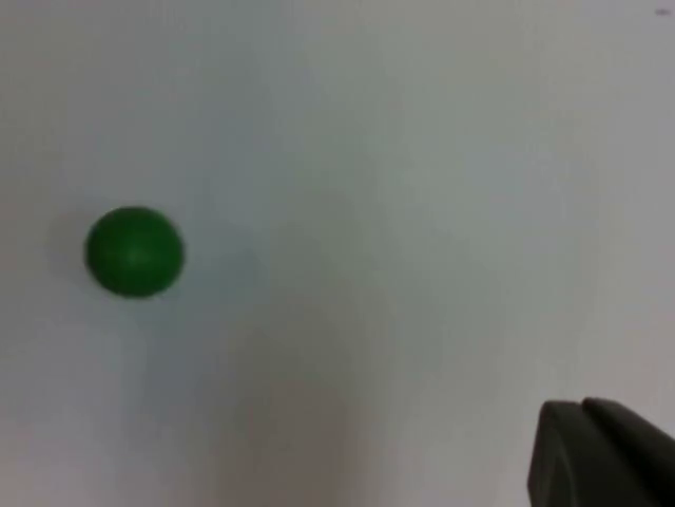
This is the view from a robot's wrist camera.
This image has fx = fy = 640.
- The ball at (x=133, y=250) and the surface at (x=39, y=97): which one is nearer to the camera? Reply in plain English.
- The ball at (x=133, y=250) is nearer the lens.
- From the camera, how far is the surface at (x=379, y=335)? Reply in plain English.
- Estimated at 32.0cm.
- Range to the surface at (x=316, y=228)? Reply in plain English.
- Estimated at 33.7cm.
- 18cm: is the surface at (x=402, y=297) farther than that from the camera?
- yes
